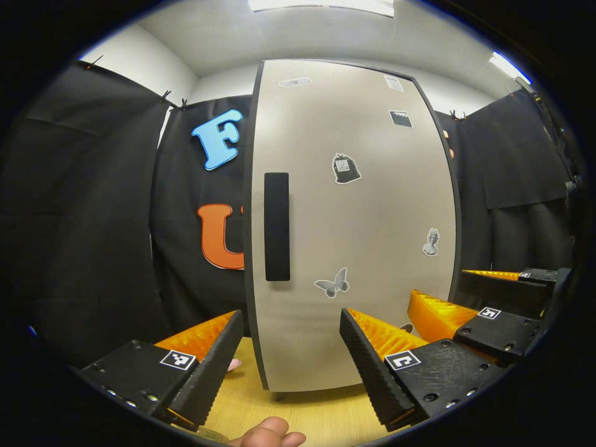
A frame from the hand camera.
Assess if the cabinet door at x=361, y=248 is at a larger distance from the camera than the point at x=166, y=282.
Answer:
No.
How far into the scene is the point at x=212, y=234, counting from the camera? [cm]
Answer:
74.2 cm.
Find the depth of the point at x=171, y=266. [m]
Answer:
0.716 m.
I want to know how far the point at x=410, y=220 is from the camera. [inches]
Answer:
10.6 in.
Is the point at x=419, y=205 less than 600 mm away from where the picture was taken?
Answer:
Yes.
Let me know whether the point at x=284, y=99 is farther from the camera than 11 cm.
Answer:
Yes.
